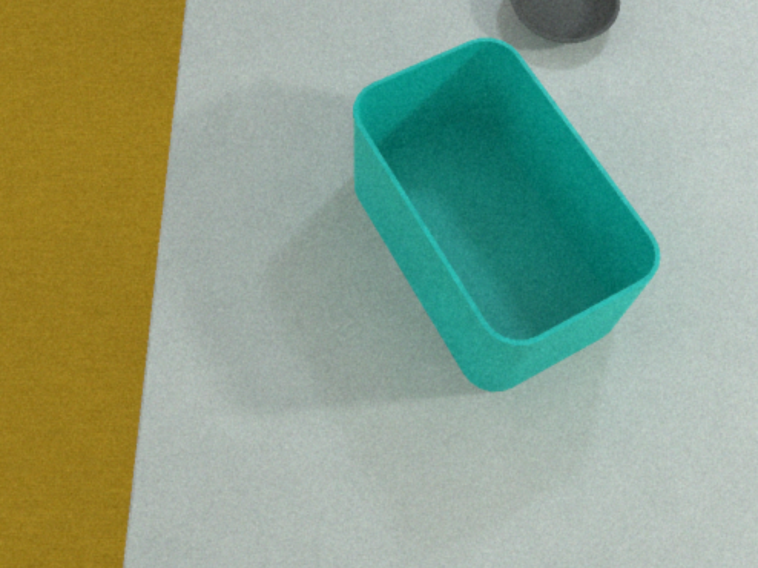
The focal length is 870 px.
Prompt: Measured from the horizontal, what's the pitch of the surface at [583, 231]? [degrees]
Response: 90 deg

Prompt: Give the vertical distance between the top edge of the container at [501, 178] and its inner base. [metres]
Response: 0.087 metres

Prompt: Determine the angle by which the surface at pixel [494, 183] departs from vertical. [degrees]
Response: 90 deg

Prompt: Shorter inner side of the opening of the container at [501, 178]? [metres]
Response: 0.107 metres

